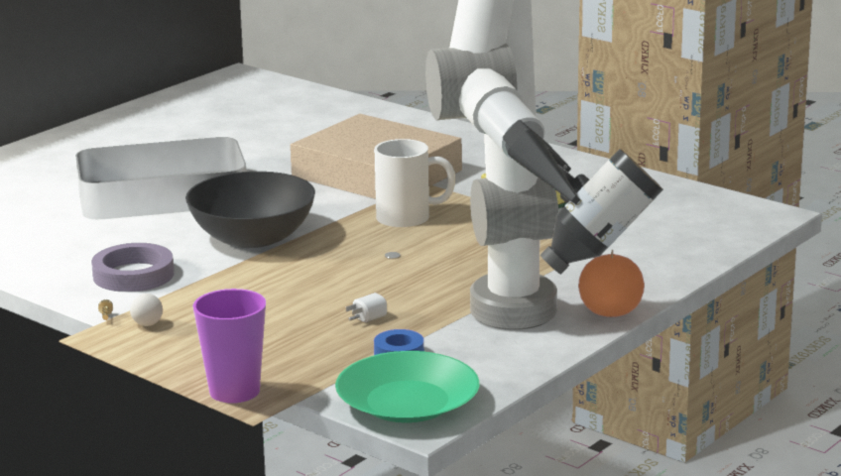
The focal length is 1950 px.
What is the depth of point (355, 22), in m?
6.040
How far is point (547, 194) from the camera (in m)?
2.311
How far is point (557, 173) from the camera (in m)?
2.005
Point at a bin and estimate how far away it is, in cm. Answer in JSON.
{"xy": [149, 166], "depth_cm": 282.8}
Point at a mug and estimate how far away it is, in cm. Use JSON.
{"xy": [406, 182], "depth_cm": 262.6}
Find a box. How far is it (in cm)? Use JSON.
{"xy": [354, 153], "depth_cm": 277.2}
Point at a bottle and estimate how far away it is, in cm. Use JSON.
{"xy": [601, 211], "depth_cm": 197.7}
